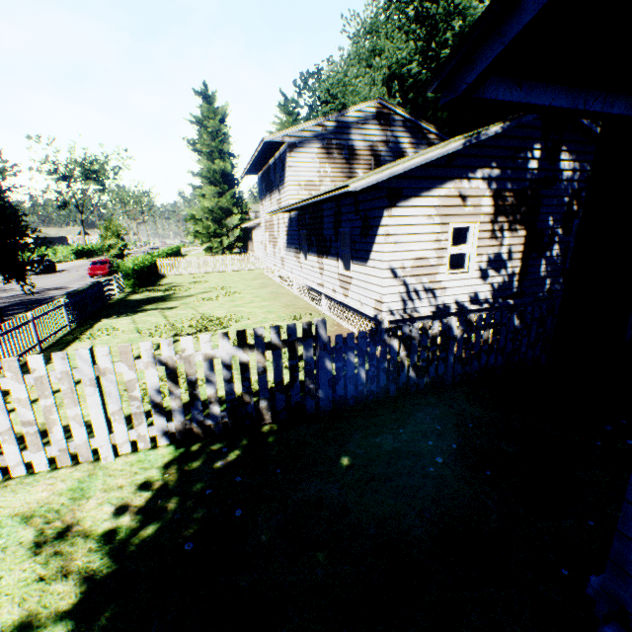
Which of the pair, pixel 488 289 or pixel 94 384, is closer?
pixel 94 384

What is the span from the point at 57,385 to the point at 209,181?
39.9 meters

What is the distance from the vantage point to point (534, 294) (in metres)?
10.7

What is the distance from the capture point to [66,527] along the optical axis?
401cm

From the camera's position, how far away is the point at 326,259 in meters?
12.8

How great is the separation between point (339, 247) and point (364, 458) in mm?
7873

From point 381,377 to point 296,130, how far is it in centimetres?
1436

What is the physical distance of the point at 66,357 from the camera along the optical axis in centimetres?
462

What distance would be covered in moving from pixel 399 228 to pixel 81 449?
26.9 ft

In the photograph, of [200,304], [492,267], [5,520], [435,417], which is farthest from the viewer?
[200,304]

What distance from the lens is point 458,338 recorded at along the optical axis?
694 cm

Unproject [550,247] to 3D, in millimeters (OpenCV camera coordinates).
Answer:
(7729, -2262, 10414)

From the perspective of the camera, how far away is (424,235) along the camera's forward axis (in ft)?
28.8

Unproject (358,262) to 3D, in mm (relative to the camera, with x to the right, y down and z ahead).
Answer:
(1358, -1702, 9992)

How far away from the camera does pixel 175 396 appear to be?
17.2ft

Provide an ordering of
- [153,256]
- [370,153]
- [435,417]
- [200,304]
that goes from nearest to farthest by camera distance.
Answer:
[435,417] < [200,304] < [370,153] < [153,256]

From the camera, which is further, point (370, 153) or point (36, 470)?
point (370, 153)

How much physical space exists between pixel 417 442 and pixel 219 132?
47.2 m

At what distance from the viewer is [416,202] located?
27.8 feet

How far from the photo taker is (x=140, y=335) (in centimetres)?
1179

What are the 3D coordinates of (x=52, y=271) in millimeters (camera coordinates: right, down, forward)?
(-31647, -5403, 38000)

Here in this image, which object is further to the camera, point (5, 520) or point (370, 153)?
point (370, 153)

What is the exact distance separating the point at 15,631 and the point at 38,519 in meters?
1.46
